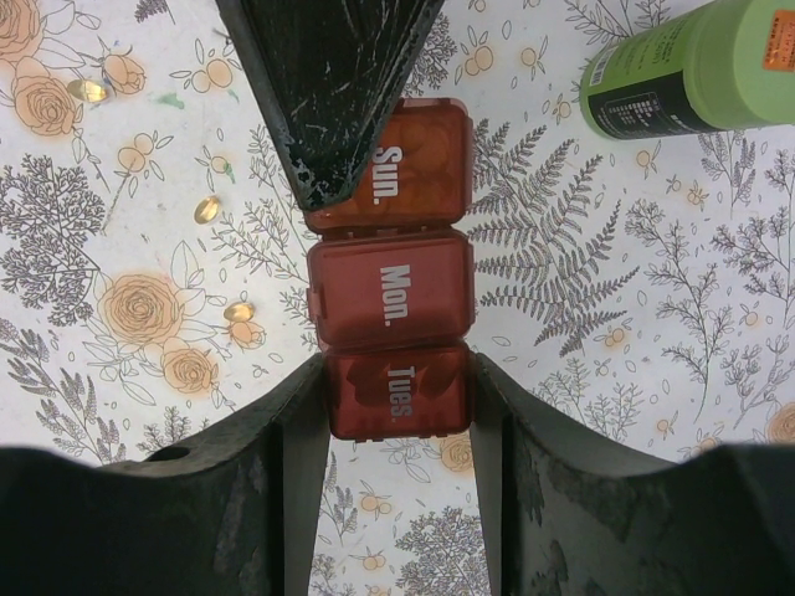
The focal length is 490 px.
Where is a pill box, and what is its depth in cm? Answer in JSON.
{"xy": [390, 292], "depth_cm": 11.6}
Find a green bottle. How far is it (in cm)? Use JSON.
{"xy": [713, 68], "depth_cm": 17.0}
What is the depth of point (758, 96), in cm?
16.6
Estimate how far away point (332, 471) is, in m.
0.30
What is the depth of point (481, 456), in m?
0.12
